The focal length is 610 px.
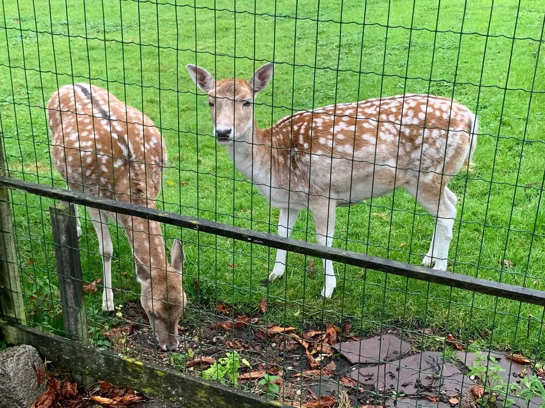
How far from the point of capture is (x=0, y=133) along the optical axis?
4.29m

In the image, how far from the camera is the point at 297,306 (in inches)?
201

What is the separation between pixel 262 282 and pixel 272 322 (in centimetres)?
57

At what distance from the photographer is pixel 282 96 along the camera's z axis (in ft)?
31.4

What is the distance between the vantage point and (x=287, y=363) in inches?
175

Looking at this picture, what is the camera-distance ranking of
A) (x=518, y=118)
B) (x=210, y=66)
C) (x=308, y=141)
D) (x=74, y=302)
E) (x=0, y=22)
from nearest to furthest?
(x=74, y=302) < (x=308, y=141) < (x=518, y=118) < (x=210, y=66) < (x=0, y=22)

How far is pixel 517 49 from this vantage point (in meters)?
10.5

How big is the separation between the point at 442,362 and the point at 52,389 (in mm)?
2656

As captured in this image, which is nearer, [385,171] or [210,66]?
[385,171]

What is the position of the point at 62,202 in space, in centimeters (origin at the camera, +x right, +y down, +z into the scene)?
(-131, -1, 382)

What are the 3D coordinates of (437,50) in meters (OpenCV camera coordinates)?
(3.02, -2.80, 11.19)

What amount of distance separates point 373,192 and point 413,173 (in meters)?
0.38

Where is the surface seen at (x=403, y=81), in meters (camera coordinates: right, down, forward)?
(2.01, -1.89, 9.41)

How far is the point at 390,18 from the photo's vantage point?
39.0 feet

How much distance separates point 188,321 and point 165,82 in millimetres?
6441

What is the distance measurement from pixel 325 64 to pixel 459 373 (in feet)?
25.6

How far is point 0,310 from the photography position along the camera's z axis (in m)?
4.31

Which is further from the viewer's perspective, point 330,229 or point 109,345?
point 330,229

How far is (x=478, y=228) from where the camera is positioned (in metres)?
5.94

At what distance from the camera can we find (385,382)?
412 centimetres

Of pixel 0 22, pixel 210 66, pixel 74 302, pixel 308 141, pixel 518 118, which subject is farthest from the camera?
pixel 0 22

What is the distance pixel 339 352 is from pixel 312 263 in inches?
52.5

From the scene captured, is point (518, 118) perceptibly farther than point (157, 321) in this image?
Yes
